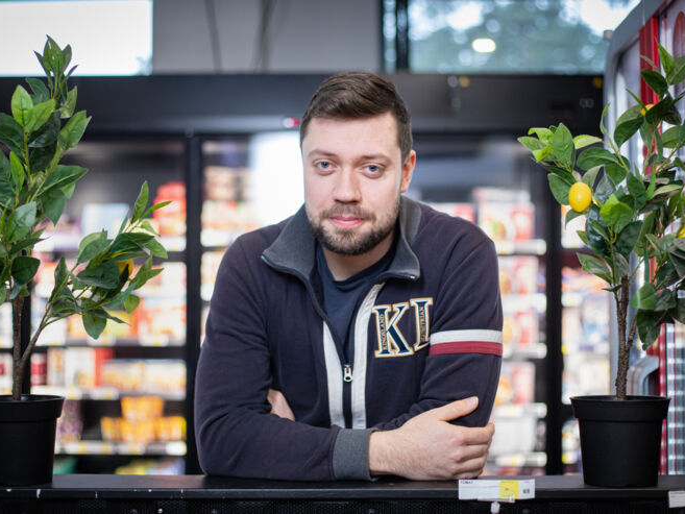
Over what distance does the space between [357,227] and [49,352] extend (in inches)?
111

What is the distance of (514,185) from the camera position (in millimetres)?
3757

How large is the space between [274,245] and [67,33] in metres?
3.06

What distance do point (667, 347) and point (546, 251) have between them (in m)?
1.60

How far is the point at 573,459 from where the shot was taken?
374 cm

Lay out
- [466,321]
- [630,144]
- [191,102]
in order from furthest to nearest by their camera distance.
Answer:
[191,102] > [630,144] > [466,321]

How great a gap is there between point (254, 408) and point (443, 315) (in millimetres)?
455

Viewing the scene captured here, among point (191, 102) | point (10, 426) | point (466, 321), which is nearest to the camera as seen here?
point (10, 426)

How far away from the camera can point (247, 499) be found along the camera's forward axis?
125 centimetres

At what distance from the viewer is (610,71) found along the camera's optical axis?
2.26 metres

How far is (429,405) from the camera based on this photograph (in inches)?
59.4

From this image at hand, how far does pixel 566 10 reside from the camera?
4.35 metres

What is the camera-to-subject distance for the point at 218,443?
1458 mm

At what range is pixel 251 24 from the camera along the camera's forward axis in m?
4.21

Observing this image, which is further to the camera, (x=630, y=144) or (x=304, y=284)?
(x=630, y=144)

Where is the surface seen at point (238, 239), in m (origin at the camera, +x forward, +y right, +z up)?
(1.77, -0.25, 0.04)

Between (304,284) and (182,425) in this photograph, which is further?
(182,425)

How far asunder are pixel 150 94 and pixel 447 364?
87.7 inches

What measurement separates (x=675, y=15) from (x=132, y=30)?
3189 mm

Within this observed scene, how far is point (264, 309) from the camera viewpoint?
5.48ft

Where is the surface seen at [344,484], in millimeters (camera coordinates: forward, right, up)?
(1311, 4, -411)

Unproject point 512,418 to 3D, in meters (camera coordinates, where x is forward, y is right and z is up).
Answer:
(3.77, 0.88, -0.84)

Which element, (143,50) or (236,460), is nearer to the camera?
(236,460)
